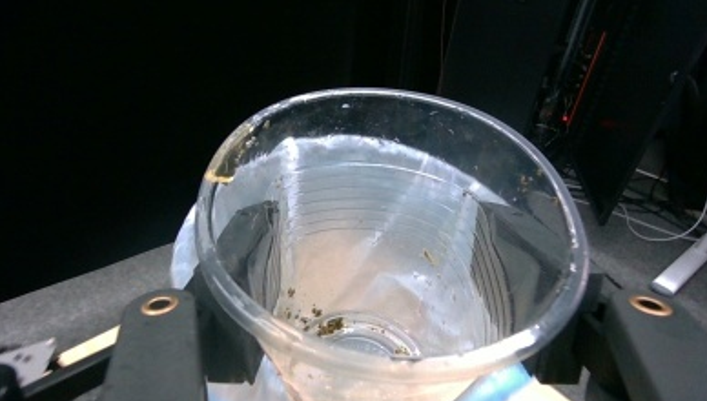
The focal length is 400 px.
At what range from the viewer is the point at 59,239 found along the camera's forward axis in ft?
3.686

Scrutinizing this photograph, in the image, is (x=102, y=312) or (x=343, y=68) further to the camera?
(x=343, y=68)

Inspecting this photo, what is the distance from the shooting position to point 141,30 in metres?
0.977

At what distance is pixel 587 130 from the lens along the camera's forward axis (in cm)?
190.9

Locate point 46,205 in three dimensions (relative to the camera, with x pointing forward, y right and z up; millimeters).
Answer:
(1053, -845, -12)

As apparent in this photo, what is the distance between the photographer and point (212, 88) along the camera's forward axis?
116.4cm

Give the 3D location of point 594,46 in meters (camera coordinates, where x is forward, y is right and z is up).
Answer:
(1.784, 1.070, 0.683)

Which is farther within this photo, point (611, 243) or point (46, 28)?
point (611, 243)

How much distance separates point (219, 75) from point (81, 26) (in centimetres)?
35.4

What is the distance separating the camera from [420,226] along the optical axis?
0.150m

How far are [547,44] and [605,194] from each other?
66.7 centimetres

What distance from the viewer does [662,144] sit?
1.865m

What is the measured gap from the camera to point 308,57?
4.262 ft

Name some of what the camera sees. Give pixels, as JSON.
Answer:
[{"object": "cup", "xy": [385, 259]}]

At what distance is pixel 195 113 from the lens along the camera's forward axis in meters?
1.175

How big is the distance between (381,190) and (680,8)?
5.602ft

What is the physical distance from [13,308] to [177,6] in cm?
99.0

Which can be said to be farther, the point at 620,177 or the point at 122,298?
the point at 620,177
